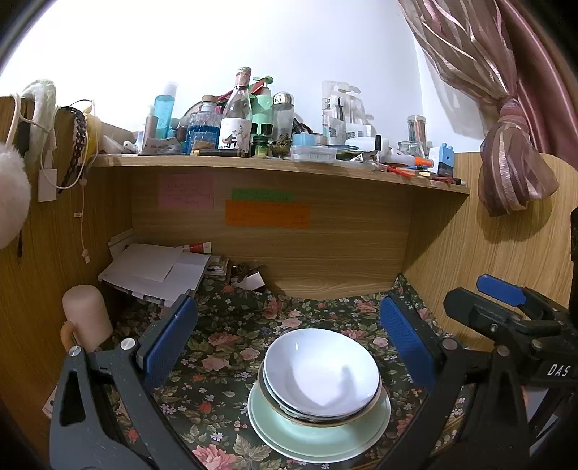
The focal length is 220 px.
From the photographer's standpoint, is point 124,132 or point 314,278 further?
point 314,278

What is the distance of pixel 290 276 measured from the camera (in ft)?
1.885

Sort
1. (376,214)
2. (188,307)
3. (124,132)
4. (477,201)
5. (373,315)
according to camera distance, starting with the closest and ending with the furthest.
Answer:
(188,307)
(477,201)
(124,132)
(373,315)
(376,214)

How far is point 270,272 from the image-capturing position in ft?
1.848

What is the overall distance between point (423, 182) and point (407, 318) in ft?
1.128

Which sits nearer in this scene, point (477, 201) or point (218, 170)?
point (477, 201)

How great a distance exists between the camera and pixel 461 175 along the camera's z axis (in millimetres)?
383

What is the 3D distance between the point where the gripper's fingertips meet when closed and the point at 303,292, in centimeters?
47.9

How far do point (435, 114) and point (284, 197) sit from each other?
52.8 centimetres

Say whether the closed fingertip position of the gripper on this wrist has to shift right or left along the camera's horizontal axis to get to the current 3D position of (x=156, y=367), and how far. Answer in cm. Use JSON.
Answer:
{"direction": "left", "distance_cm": 4.8}

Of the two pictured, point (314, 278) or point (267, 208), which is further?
point (314, 278)

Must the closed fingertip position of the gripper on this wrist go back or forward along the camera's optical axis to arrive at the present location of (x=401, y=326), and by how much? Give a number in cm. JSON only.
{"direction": "back", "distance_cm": 4.9}

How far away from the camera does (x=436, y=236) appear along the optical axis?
0.478 meters

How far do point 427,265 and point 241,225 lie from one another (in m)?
0.495

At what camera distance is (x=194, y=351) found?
34.2 centimetres

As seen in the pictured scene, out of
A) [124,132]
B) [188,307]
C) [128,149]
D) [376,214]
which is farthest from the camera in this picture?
[376,214]

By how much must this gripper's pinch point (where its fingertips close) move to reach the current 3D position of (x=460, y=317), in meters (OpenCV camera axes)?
(0.105, 0.017, -0.033)

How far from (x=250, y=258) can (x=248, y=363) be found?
26.9 cm

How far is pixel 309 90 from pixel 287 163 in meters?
0.334

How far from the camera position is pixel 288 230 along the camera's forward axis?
1.793 feet

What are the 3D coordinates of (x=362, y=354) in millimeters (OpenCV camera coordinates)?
(100, 167, 261)

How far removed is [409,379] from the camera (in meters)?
0.276

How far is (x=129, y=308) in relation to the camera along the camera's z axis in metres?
0.344

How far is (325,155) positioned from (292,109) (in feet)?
0.584

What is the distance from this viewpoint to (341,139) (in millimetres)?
448

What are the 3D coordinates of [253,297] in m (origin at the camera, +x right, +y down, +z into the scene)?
(-0.078, 0.138, 0.462)

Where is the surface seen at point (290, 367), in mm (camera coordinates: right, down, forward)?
(2, 184, 264)
